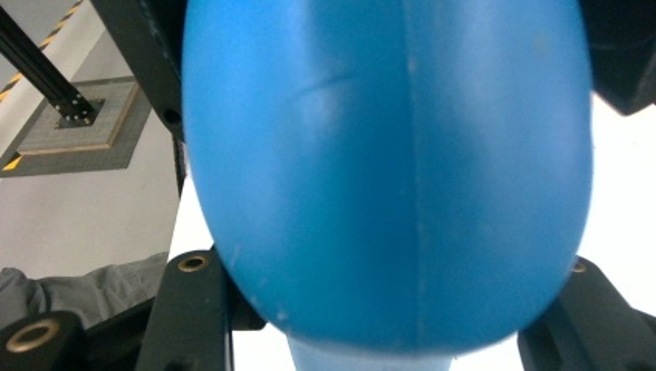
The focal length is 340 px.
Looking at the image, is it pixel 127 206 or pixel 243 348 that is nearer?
pixel 243 348

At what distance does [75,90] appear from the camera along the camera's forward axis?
1.412 m

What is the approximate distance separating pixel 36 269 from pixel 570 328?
1480 mm

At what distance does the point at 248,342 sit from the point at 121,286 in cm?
24.9

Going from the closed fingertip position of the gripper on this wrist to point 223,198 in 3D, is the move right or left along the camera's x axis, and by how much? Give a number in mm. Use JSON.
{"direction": "left", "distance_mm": 27}

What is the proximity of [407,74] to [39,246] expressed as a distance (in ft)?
4.987

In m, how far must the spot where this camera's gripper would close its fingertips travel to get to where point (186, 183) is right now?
0.341

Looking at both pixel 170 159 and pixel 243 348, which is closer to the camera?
pixel 243 348

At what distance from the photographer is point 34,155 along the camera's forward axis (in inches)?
55.44

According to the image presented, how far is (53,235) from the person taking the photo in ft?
3.855

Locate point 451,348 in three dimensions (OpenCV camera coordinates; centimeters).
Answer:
(2.1, 2.8, 5.8)

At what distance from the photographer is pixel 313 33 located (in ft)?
0.146

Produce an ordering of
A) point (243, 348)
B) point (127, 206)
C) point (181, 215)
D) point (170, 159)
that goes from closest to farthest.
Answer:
point (243, 348) < point (181, 215) < point (127, 206) < point (170, 159)

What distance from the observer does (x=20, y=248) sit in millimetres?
1164

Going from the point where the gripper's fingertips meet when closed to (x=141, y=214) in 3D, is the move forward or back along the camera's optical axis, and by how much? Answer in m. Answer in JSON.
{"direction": "forward", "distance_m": 1.078}

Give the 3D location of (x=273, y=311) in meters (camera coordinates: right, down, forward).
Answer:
(-0.010, 0.023, 0.061)

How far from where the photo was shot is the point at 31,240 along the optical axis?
3.853ft

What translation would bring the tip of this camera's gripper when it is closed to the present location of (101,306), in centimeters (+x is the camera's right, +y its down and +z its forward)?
(-28.8, 14.4, 30.0)

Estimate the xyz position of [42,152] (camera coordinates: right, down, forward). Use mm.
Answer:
(-1188, -137, 1391)

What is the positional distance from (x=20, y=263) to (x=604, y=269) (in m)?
1.539

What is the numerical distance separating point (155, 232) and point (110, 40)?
1.372 meters

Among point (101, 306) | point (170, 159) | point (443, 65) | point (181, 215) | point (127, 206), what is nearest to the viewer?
point (443, 65)

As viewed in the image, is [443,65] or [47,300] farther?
[47,300]

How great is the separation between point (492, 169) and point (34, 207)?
1648mm

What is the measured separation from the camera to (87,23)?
2018mm

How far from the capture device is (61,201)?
1255mm

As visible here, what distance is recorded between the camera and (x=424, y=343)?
0.186 ft
